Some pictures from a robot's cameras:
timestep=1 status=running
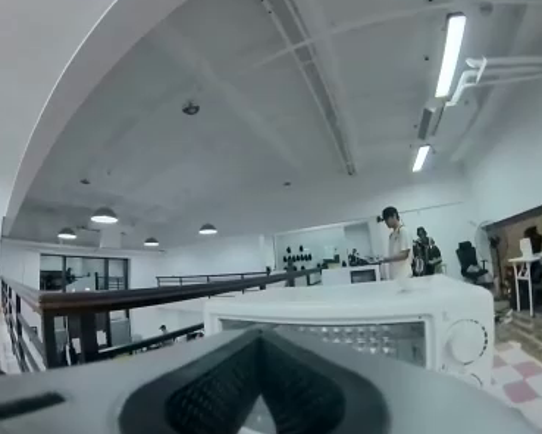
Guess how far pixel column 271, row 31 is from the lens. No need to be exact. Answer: roughly 209 centimetres
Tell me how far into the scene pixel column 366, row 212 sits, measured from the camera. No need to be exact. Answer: roughly 557 centimetres
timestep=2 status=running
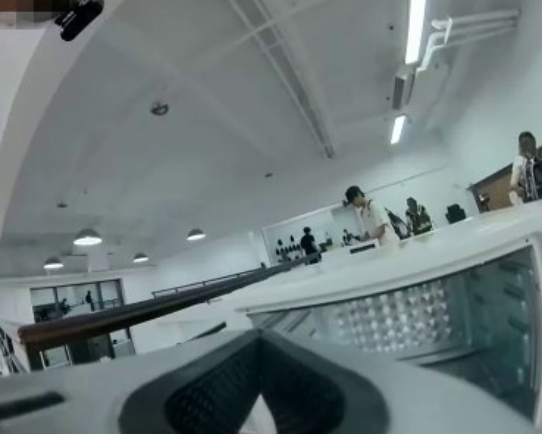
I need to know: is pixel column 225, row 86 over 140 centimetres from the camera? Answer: yes
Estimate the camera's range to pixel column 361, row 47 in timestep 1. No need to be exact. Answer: roughly 224 centimetres
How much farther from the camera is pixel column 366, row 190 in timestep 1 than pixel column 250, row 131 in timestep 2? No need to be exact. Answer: 153 centimetres
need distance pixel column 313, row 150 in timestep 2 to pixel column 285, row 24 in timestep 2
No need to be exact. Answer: roughly 363 centimetres
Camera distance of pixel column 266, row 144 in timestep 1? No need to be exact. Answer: roughly 439 centimetres
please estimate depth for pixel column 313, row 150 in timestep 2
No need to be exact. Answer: roughly 552 centimetres
